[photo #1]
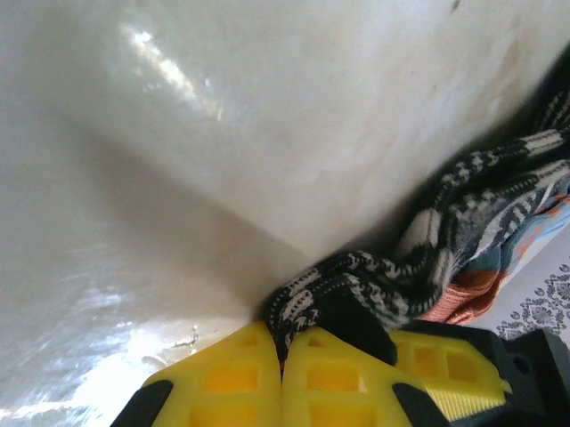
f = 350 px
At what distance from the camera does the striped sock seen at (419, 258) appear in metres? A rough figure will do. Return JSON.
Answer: {"result_m": 0.10}
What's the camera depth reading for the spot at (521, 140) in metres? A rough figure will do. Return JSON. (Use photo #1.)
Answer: {"result_m": 0.11}
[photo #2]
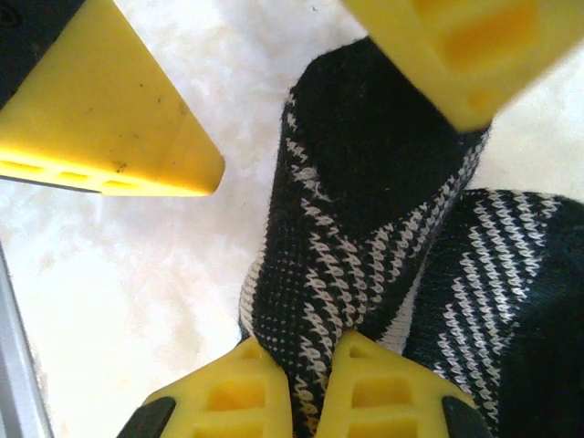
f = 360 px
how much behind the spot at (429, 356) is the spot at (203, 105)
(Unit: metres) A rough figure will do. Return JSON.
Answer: {"result_m": 0.06}
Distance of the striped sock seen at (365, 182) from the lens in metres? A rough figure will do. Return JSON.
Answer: {"result_m": 0.08}
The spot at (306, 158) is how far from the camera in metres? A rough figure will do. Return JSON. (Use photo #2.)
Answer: {"result_m": 0.08}
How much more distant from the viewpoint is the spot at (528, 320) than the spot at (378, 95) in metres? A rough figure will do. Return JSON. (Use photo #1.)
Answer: {"result_m": 0.55}
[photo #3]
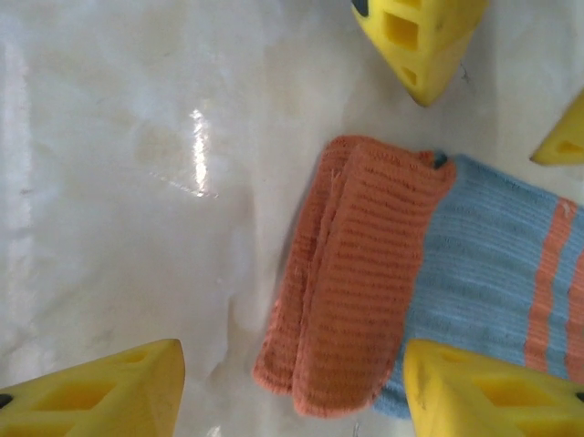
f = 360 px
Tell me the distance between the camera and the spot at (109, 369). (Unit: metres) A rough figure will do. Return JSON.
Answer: {"result_m": 0.07}
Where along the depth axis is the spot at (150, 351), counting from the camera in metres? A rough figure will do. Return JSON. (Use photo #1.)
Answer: {"result_m": 0.07}
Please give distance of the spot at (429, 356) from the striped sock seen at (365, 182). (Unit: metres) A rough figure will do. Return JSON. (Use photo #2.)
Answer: {"result_m": 0.06}
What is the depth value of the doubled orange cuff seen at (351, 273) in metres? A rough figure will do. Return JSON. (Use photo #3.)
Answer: {"result_m": 0.10}
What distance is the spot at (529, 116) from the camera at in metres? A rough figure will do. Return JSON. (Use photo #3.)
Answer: {"result_m": 0.15}
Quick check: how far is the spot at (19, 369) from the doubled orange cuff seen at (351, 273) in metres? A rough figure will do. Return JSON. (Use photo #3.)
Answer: {"result_m": 0.09}
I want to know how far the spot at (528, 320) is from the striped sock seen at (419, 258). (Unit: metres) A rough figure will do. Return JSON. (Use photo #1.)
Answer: {"result_m": 0.66}
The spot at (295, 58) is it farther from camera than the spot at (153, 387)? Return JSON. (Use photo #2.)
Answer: {"result": true}
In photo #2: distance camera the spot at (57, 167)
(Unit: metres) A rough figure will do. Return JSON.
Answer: {"result_m": 0.08}
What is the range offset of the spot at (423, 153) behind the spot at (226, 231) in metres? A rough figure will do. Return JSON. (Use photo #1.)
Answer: {"result_m": 0.03}
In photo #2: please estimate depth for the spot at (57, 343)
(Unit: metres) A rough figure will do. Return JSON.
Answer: {"result_m": 0.15}
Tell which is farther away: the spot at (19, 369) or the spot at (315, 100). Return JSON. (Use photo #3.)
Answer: {"result": "spot at (315, 100)"}
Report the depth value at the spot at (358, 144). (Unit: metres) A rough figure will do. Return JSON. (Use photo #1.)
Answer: {"result_m": 0.07}
